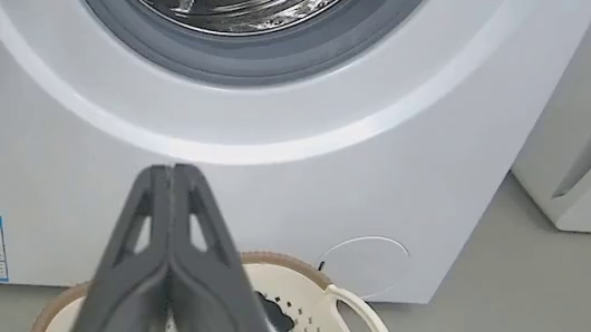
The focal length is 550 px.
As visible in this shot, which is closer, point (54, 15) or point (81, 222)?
point (54, 15)

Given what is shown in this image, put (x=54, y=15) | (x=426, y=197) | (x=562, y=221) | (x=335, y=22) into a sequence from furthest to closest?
(x=562, y=221) → (x=426, y=197) → (x=335, y=22) → (x=54, y=15)

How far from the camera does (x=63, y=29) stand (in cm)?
44.4

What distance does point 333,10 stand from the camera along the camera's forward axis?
1.687 feet

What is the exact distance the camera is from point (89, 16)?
1.454 feet

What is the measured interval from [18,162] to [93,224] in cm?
10.8

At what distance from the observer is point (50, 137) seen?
1.588 feet

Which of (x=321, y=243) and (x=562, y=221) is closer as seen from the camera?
(x=321, y=243)

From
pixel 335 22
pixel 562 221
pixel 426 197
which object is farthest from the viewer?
pixel 562 221

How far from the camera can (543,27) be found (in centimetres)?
51.5

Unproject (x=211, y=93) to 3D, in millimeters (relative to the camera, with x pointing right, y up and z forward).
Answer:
(-80, 69, 512)

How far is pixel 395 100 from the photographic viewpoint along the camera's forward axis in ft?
1.82

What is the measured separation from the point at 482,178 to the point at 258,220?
23.9 cm

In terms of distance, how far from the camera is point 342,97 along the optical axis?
1.780 feet

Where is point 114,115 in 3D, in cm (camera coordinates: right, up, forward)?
(-17.4, 4.8, 50.2)

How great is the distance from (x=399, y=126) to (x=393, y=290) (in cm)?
25.1

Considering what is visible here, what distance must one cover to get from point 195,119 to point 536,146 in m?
0.71

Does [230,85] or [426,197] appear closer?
[230,85]

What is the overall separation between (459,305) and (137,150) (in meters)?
0.51

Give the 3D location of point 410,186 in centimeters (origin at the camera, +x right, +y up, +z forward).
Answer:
(11.7, -2.2, 60.8)

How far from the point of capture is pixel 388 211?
62.4 cm

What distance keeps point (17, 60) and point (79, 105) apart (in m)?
0.07

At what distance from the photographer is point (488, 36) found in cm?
52.4
